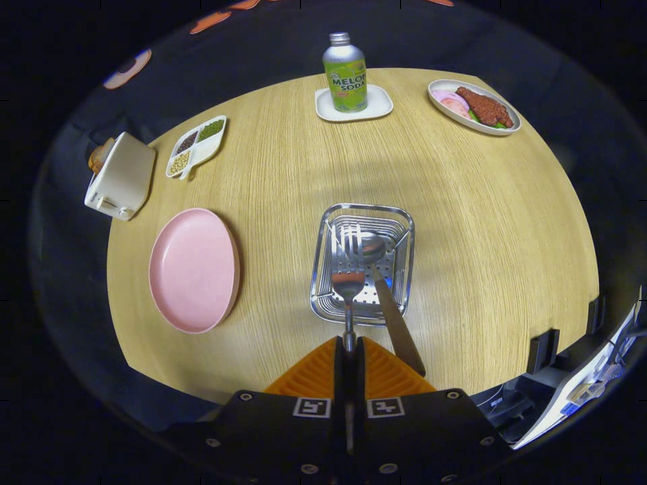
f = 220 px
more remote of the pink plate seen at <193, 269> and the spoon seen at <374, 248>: The pink plate.
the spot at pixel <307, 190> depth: 11.9 inches.
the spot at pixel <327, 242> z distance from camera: 10.8 inches.
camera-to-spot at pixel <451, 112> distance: 10.2 inches.
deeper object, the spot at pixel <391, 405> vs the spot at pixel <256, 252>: The spot at pixel <256, 252>.
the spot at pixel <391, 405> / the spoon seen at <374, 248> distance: 8.2 inches.
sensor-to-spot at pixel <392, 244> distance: 9.9 inches.
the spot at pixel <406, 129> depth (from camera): 11.5 inches.
